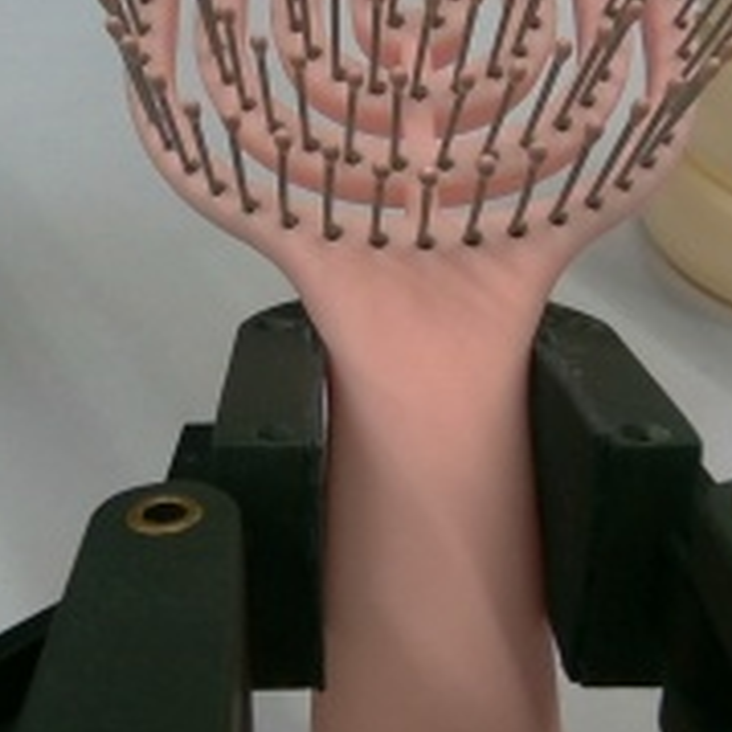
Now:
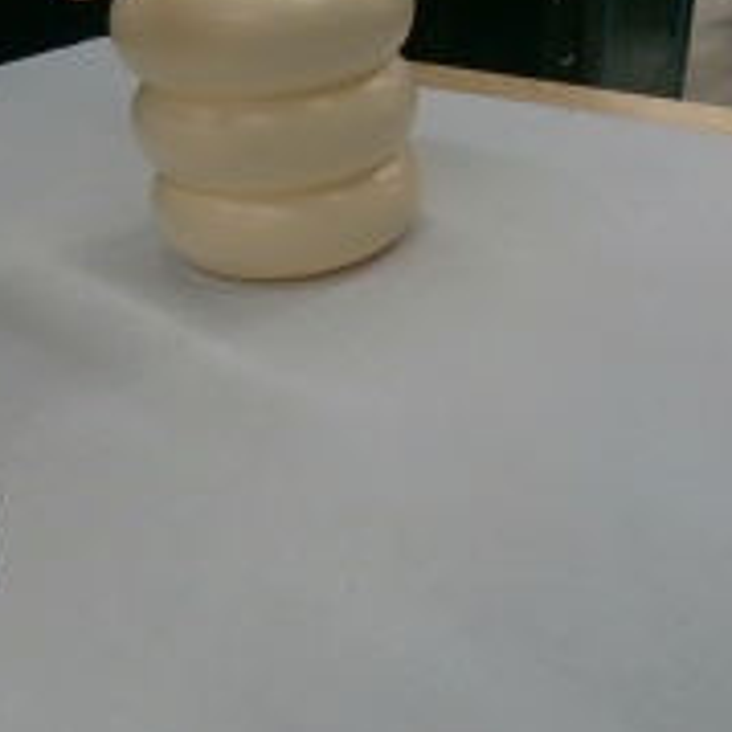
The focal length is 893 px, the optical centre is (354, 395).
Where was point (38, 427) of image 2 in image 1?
hidden
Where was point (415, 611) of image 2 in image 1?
out of view
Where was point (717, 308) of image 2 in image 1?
out of view
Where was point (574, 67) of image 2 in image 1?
out of view
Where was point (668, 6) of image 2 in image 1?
out of view
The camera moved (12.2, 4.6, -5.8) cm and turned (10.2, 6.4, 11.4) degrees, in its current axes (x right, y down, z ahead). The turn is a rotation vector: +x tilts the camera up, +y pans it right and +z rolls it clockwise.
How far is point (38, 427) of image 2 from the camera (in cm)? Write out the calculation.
Same point in image 1: hidden, so can't triangulate
Estimated depth ≈ 25.5 cm
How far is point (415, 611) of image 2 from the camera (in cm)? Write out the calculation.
Same point in image 1: out of view, so can't triangulate
Estimated depth ≈ 18.8 cm
